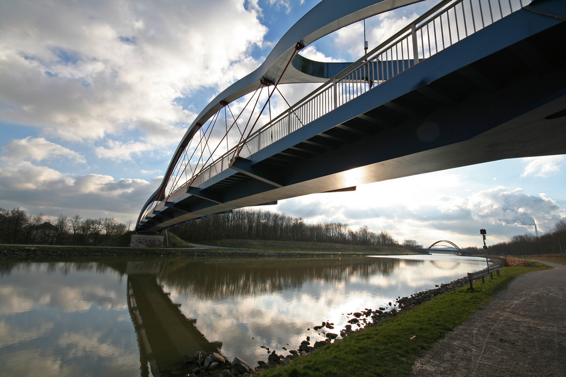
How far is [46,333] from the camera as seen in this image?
839 cm

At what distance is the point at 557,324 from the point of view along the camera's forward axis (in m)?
7.21

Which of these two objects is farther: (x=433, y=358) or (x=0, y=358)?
(x=0, y=358)

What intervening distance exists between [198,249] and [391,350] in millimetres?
44155

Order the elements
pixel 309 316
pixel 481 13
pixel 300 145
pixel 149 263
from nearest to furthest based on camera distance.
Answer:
pixel 481 13 → pixel 300 145 → pixel 309 316 → pixel 149 263

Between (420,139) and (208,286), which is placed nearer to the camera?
(420,139)

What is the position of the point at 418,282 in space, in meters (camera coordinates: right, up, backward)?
(10.94, -7.63, -21.47)

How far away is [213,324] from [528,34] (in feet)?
36.4

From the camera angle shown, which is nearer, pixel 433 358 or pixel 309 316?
pixel 433 358

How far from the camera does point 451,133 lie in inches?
225

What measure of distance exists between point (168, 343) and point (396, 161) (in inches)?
335

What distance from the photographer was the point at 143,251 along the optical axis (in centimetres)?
4059

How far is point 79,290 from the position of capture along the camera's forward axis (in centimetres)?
1472

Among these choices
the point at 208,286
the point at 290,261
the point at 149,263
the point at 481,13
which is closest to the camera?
the point at 481,13

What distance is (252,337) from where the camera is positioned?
28.1 ft

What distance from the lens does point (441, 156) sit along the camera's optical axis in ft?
21.1

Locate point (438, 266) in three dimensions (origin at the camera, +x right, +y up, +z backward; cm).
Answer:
(2507, -1261, -4294)

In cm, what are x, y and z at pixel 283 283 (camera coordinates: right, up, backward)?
(6, -679, -1900)

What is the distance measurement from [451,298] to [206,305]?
10.6 metres

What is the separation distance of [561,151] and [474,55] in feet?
11.4

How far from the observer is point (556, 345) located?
5762 mm

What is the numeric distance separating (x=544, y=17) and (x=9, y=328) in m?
15.0

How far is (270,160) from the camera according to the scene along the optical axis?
35.0 ft
